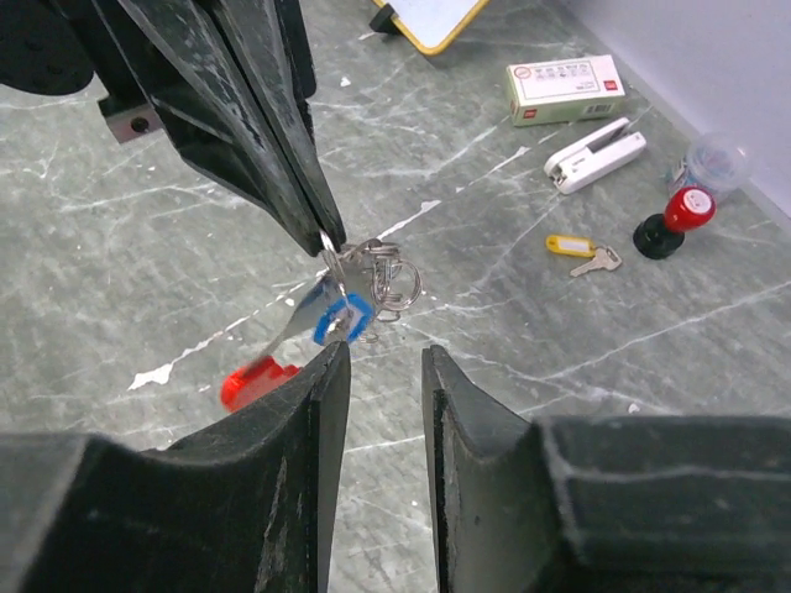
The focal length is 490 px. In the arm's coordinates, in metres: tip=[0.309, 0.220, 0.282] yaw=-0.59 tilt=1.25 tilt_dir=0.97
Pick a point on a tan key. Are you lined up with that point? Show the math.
Tan key: at (608, 260)
Going straight down, the gripper lands at: (391, 432)
Gap right in the image ≈ 0.206 m
Gap up in the image ≈ 0.162 m
Image right, in the arm's axes = (cos(yaw), sin(yaw)) = (cos(-0.59), sin(-0.59)) = (0.831, -0.556)
Image up, in the arm's axes = (-sin(yaw), cos(yaw)) = (0.556, 0.831)
Move = gap right × image right + gap up × image up = 0.206 × (0.831, -0.556) + 0.162 × (0.556, 0.831) = (0.261, 0.020) m
Goal = tip + move = (0.309, 0.220) + (0.261, 0.020) = (0.570, 0.240) m
Length of the move = √(0.261² + 0.020²) = 0.262 m
Lined up (within 0.02 m)? 0.262 ≥ 0.02, so no
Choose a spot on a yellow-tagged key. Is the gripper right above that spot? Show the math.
Yellow-tagged key: at (559, 243)
Going straight down, the gripper lands at: (391, 432)
Gap right in the image ≈ 0.157 m
Gap up in the image ≈ 0.175 m
Image right, in the arm's axes = (cos(yaw), sin(yaw)) = (cos(-0.59), sin(-0.59)) = (0.831, -0.556)
Image up, in the arm's axes = (-sin(yaw), cos(yaw)) = (0.556, 0.831)
Move = gap right × image right + gap up × image up = 0.157 × (0.831, -0.556) + 0.175 × (0.556, 0.831) = (0.228, 0.058) m
Goal = tip + move = (0.309, 0.220) + (0.228, 0.058) = (0.537, 0.278) m
Length of the move = √(0.228² + 0.058²) = 0.235 m
Lined up (within 0.02 m)? 0.235 ≥ 0.02, so no
